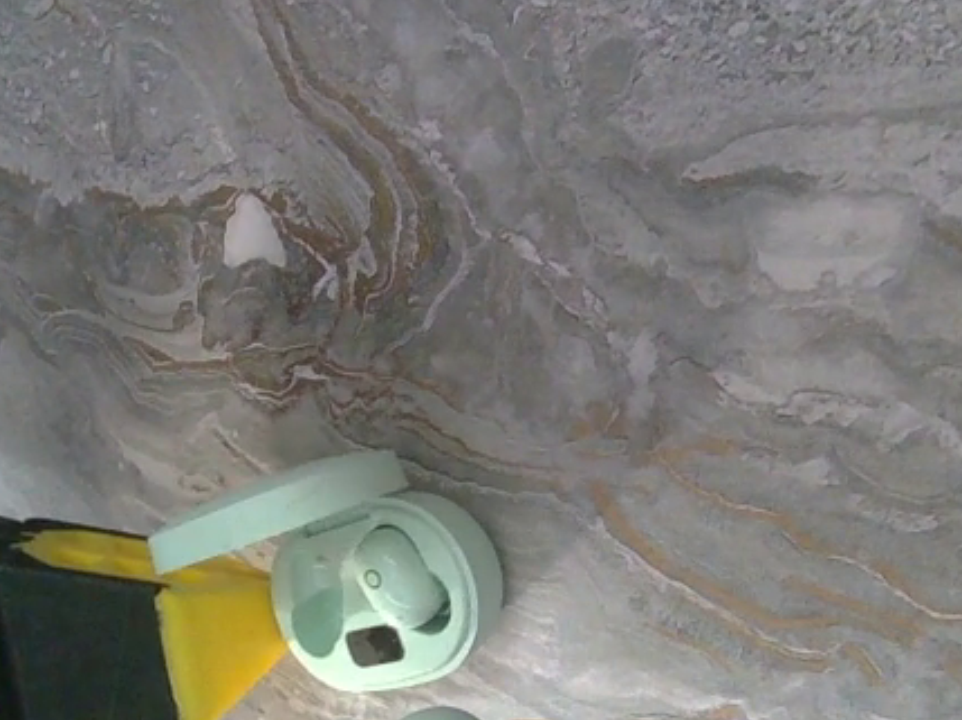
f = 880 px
If a spotlight crossed the photo starting at the left edge, would it light the charging case at [326, 505] after or before lighting the centre?
[A] after
[B] before
Answer:
[B]
If I pad the canvas so the charging case at [326, 505] ends up centred, which side needs the extra padding, left or right?
[A] right
[B] left
Answer:
[B]
